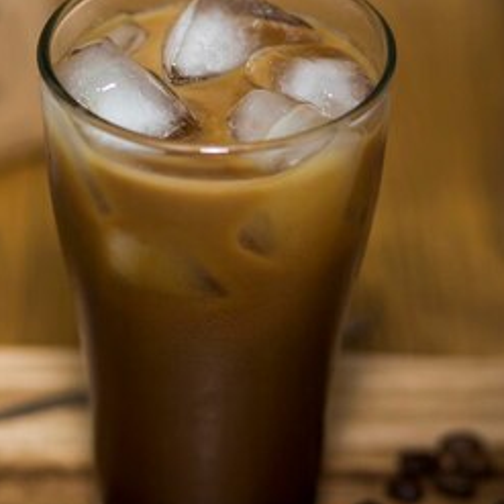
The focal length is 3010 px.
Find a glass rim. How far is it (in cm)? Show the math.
Location: (213, 149)
Endpoints: (37, 60), (392, 60)
Span in pixels = 392 - 37 = 355 px
True span ≈ 8.3 cm
Distance from the camera = focal length * true span / span in pixels = 3010 * 8.3 / 355 = 70.4 cm
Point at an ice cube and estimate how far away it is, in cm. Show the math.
Location: (227, 33)
Endpoints: (164, 49), (305, 21)
Span in pixels = sqrt((305 - 164)^2 + (49 - 21)^2) = 144 px
True span ≈ 3.4 cm
Distance from the camera = focal length * true span / span in pixels = 3010 * 3.4 / 144 = 71.1 cm
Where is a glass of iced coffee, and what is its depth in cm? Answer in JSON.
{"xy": [211, 247], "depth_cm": 70.8}
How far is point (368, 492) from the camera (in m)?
0.814
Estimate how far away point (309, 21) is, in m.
0.743
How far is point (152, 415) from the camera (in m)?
0.757
